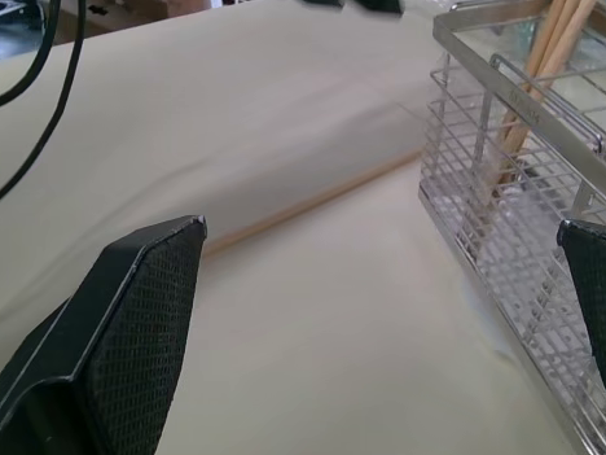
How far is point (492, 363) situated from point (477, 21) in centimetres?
18.7

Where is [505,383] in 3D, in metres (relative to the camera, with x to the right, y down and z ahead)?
(0.105, 0.081, 0.268)

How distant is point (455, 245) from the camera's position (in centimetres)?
33.5

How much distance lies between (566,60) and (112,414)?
306 mm

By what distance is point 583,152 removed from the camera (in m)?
0.183

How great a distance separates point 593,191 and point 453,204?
6.99 inches

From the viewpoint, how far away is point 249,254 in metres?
0.347

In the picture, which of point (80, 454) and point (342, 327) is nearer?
point (80, 454)

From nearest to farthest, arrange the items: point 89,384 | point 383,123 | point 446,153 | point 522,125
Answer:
point 89,384
point 522,125
point 446,153
point 383,123

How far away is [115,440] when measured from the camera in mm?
64

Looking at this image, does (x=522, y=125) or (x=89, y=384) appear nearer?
(x=89, y=384)

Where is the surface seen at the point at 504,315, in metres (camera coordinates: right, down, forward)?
(0.114, 0.050, 0.291)

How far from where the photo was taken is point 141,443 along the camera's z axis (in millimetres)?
71

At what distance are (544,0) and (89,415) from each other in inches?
12.10

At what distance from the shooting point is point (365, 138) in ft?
1.462

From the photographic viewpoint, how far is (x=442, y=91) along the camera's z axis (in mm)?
303

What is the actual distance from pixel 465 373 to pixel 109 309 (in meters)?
0.246

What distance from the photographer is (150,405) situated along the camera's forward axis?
7.4cm

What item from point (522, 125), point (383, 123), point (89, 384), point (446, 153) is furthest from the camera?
point (383, 123)

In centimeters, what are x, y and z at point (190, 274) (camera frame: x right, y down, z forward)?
(-2.1, 0.9, 9.5)

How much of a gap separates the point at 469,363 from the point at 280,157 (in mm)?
230

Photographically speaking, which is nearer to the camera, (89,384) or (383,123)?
(89,384)

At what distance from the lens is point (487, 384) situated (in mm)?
268
